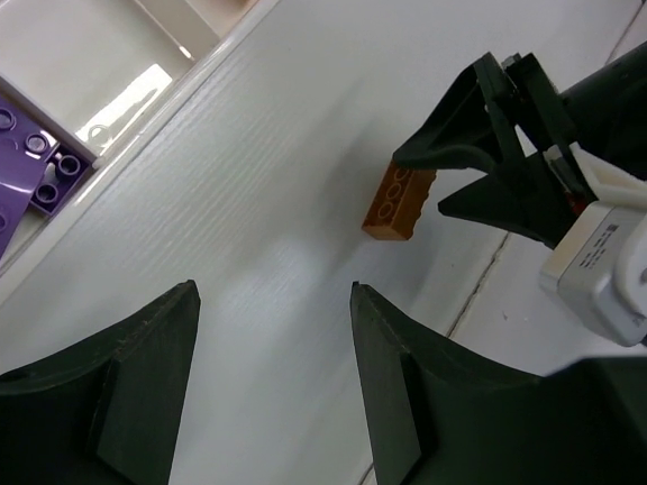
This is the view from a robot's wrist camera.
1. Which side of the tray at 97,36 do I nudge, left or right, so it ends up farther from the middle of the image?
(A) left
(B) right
B
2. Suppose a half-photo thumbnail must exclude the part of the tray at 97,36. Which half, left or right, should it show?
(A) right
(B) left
A
